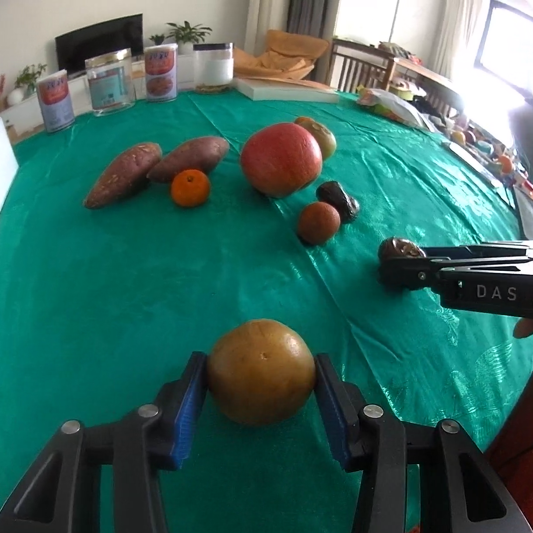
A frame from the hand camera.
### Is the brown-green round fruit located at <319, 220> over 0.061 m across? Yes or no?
No.

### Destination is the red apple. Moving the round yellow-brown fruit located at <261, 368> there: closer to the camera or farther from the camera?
Farther.

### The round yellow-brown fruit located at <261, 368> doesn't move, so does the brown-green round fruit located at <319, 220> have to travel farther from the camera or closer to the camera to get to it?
Closer.

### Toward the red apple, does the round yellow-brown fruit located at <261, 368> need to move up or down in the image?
Up.

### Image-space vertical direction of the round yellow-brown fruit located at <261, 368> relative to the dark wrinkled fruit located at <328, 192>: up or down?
Down.

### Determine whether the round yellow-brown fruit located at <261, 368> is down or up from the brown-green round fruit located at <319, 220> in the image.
Down.

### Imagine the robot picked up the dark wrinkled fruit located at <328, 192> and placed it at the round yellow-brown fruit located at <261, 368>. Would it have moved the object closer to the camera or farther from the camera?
Closer.

